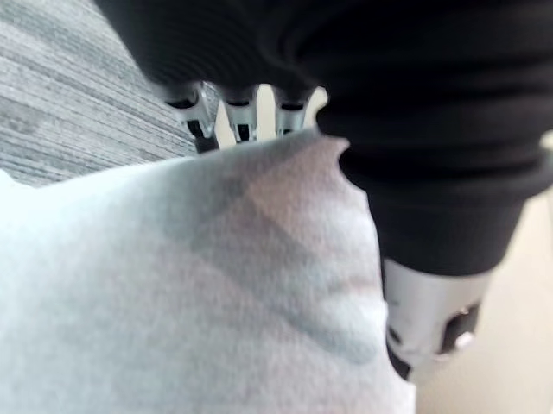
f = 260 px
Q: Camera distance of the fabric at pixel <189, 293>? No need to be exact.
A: 0.12 m.
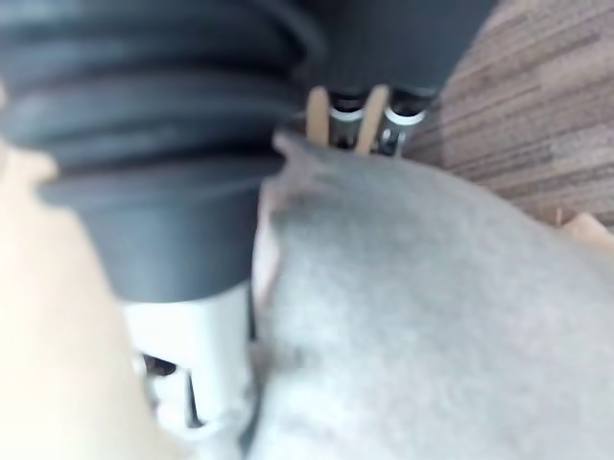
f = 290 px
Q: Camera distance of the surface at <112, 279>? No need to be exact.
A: 0.06 m.
